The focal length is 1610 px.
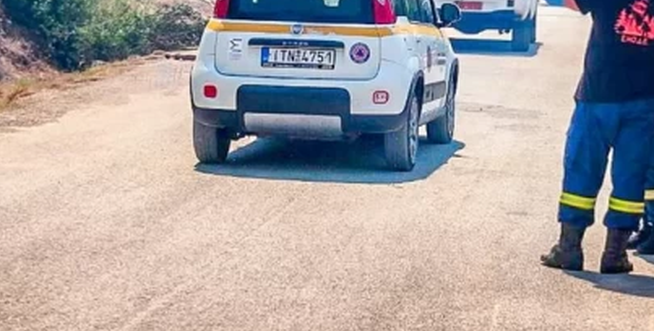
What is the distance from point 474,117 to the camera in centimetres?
1733

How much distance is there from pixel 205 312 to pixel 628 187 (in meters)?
2.64

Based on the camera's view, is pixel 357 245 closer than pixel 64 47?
Yes

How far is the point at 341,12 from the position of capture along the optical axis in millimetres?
12810

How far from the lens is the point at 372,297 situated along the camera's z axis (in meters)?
8.18

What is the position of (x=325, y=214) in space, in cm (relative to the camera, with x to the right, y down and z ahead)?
(-1, 33, 1080)

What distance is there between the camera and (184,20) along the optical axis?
90.1 feet

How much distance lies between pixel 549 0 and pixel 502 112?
31035mm

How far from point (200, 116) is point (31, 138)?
8.12 feet

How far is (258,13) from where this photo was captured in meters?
12.8

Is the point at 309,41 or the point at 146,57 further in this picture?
the point at 146,57

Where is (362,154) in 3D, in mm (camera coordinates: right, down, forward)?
(312, -92, 14029)

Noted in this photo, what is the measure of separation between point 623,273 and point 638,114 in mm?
942

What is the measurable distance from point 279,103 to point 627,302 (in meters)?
4.89

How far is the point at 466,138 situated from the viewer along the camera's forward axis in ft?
50.8

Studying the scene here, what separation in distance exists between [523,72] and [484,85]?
256 cm

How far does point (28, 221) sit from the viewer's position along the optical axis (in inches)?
402

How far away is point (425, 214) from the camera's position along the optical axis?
1089 cm

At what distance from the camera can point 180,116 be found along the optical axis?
16.7 metres

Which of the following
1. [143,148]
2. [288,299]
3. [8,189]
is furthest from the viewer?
[143,148]

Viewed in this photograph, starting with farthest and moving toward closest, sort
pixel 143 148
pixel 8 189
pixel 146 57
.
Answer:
pixel 146 57
pixel 143 148
pixel 8 189

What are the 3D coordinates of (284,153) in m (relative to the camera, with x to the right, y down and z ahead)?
(-0.36, -0.11, 14.06)

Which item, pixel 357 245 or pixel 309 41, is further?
pixel 309 41
